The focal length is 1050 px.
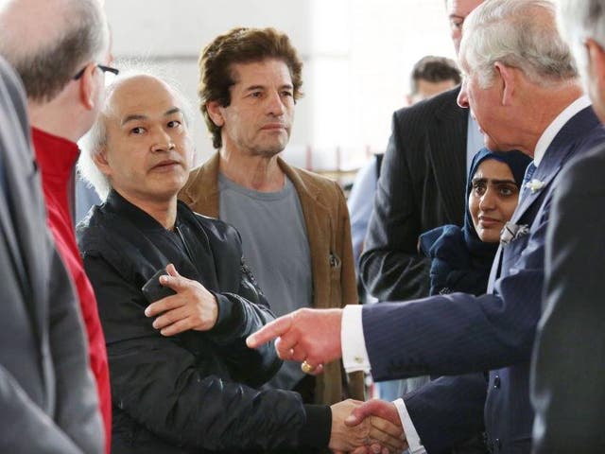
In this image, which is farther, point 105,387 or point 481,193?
point 481,193

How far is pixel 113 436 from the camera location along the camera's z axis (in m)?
2.36

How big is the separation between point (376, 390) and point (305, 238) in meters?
2.15

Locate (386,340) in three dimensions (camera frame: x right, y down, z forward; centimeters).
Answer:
(17, 23, 209)

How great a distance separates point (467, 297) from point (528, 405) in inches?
10.4

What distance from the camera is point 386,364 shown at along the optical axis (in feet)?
6.86

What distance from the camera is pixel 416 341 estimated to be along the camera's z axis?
6.82 ft

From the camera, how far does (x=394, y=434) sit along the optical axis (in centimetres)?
268

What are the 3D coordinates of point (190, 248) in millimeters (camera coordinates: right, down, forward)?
(-273, 52, 2566)

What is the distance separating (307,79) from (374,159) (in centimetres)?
246

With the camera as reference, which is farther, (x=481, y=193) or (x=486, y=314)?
(x=481, y=193)

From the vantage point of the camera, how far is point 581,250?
1437 mm

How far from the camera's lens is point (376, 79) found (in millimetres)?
7172

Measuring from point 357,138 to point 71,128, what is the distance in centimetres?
545

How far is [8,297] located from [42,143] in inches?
18.1

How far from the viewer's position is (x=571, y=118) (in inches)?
88.0

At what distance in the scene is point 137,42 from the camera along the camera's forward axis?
687cm

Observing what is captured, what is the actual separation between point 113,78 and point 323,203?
3.36 feet

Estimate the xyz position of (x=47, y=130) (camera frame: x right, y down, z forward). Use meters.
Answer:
(-0.43, -0.16, 1.80)

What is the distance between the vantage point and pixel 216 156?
3.53 meters

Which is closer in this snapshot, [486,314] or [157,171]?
[486,314]

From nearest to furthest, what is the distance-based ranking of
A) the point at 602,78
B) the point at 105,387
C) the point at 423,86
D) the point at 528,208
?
the point at 602,78 → the point at 105,387 → the point at 528,208 → the point at 423,86

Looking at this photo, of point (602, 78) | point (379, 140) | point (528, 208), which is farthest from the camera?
point (379, 140)
